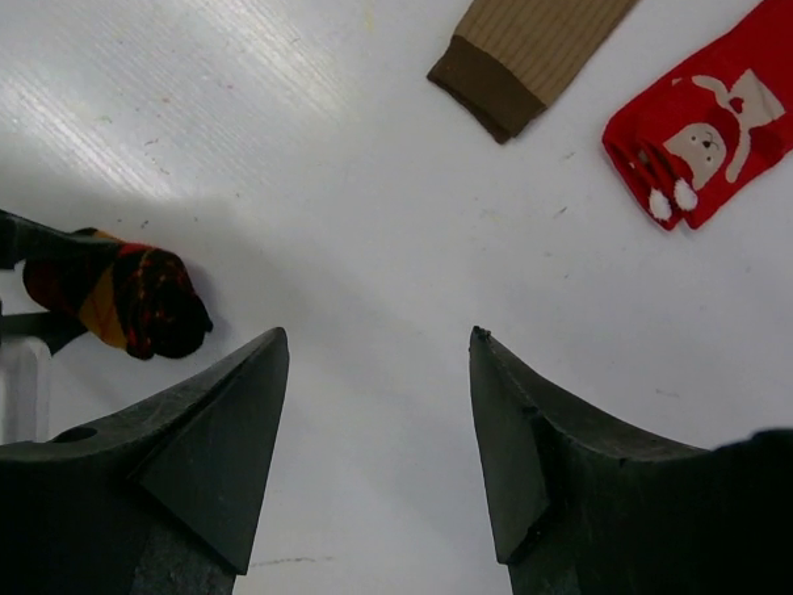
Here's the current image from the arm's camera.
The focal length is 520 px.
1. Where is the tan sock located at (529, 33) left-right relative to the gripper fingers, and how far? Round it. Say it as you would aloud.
Nine centimetres to the right
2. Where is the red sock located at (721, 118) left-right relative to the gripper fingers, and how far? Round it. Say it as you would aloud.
Twenty-one centimetres to the right
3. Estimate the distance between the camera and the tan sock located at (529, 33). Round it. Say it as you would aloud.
Thirty-one centimetres
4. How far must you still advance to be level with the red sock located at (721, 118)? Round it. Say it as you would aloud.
Twenty centimetres
